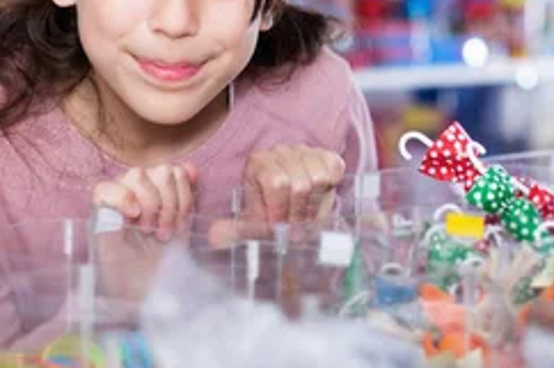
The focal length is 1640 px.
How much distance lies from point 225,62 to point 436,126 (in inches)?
101

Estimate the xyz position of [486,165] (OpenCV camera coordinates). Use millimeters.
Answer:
(196, -17, 1538)

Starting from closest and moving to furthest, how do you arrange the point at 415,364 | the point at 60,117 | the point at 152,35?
the point at 415,364
the point at 152,35
the point at 60,117

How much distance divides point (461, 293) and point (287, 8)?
2.68 feet

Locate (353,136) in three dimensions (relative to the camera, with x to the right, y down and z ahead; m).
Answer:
(0.09, -0.06, 1.91)

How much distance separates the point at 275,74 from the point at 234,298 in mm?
815

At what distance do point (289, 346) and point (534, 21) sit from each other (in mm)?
3417

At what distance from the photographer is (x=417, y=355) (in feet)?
3.01

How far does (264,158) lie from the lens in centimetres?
158

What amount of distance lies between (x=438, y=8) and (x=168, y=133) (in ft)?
7.73

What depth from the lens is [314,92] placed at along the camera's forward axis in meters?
1.85

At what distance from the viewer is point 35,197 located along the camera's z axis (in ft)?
5.26

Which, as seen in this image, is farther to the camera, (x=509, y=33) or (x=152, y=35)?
(x=509, y=33)

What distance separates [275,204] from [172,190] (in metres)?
0.13

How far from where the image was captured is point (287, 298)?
3.47 ft

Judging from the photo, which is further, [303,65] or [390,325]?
[303,65]

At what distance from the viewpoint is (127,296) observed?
1.06 m

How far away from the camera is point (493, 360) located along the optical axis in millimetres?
982

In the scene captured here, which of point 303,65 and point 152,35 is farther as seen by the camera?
point 303,65

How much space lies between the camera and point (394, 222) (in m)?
1.38

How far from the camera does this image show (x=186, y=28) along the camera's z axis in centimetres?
138

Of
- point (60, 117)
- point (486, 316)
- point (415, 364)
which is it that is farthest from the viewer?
point (60, 117)

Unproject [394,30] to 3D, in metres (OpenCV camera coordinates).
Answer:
(0.27, -0.35, 3.74)
